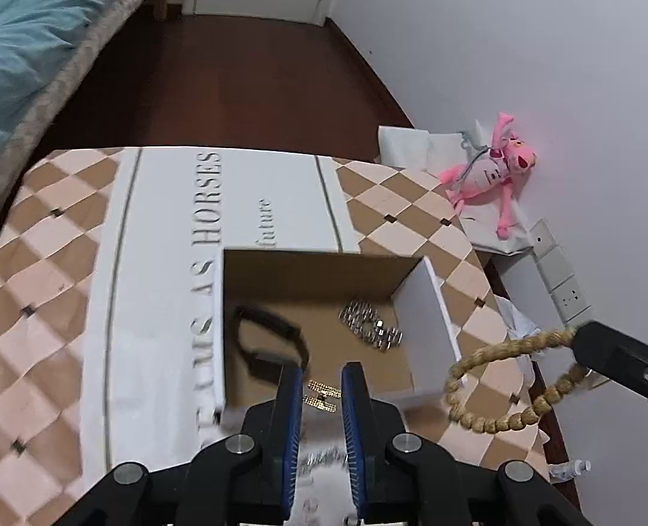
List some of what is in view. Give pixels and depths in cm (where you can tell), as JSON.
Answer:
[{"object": "round-beaded wooden bracelet", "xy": [495, 385]}, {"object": "thin silvery chain", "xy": [324, 459]}, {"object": "cardboard box", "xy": [426, 325], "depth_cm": 30.4}]

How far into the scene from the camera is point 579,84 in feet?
2.108

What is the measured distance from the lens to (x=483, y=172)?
2.859 ft

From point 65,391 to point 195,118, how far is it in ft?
3.787

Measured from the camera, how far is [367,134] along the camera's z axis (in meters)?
1.393

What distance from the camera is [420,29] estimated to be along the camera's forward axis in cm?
120.9

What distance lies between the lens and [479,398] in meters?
0.324

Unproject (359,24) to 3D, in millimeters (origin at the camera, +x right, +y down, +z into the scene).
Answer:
(197, -1309, 1691)

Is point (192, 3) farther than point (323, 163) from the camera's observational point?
Yes

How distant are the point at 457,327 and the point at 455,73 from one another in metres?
1.047

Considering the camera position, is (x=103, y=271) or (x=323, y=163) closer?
(x=103, y=271)

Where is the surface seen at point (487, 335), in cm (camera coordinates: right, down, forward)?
(18.2, 8.0, 37.3)

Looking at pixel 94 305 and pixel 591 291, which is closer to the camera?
pixel 94 305

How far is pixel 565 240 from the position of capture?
0.754 metres

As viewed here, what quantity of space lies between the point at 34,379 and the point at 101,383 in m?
0.064

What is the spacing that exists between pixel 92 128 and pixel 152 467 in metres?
1.209

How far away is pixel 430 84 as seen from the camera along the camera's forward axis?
121.0 centimetres

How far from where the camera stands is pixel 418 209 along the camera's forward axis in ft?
1.520
